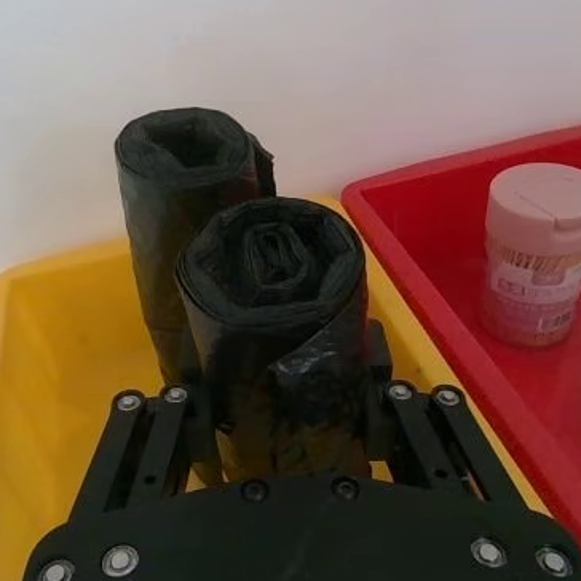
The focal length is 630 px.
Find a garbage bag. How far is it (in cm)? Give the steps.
Pixel: (272, 276)
Opposite edges: (195, 342), (366, 333)
Size in the image = √((366 − 195)² + (342 − 333)²) = 171 px
Real size ≈ 4.0 cm
Depth = focal length × real size ÷ size in the image = 630 × 4.0 ÷ 171 = 14.7 cm
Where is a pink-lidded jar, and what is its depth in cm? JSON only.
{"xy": [545, 208], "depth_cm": 28.8}
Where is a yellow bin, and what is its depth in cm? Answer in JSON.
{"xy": [66, 343], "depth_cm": 34.4}
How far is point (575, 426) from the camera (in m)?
0.296
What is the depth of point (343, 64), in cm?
31.6
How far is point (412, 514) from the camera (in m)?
0.110
